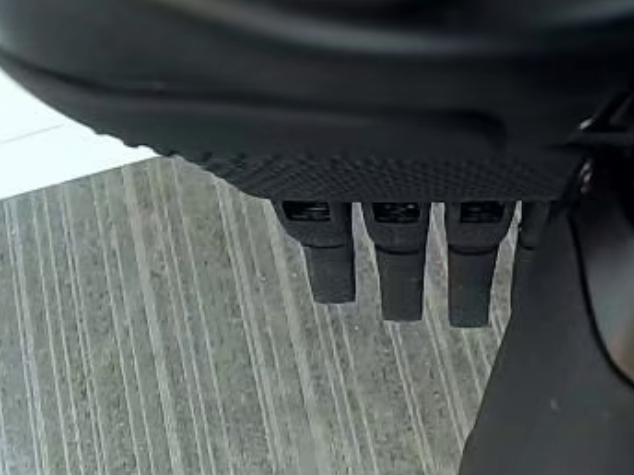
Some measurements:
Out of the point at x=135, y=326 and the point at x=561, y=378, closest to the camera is the point at x=561, y=378.
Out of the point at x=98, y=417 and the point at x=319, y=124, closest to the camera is the point at x=319, y=124.
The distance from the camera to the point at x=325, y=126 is 60 millimetres.
